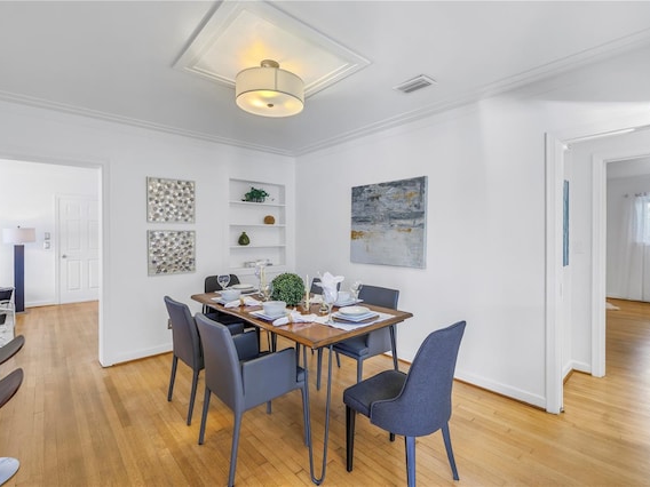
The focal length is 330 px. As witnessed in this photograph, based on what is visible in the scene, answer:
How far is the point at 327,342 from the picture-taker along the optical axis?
1755 mm

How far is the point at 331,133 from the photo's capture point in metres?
3.84

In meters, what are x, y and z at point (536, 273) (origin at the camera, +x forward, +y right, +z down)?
(2.50, 1.66, 0.24)

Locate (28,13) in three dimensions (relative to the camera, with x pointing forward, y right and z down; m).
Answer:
(1.85, -1.62, -1.26)

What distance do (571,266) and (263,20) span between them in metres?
3.37

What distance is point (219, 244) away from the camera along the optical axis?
4234 mm

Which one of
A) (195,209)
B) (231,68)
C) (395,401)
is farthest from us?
(195,209)

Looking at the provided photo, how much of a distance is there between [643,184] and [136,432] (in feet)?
28.4

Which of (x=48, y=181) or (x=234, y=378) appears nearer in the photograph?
(x=234, y=378)

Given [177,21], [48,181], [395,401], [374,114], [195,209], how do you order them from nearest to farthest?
[395,401], [177,21], [374,114], [195,209], [48,181]

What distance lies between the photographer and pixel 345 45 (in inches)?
81.5

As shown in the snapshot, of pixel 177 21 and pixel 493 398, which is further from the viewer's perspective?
pixel 493 398

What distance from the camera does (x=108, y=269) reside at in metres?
3.48

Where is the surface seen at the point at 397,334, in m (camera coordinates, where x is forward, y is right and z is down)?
(3.56, 0.80, 1.00)

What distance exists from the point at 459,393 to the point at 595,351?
4.70ft

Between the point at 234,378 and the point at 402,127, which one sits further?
the point at 402,127

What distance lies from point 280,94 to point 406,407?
1.98 meters

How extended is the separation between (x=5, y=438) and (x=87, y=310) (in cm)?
431

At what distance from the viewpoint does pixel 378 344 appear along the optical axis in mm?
2699

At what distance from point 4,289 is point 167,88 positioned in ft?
15.2

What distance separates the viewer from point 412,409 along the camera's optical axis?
1.56m

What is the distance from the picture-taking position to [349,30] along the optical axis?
193cm

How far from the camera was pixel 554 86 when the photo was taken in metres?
2.38
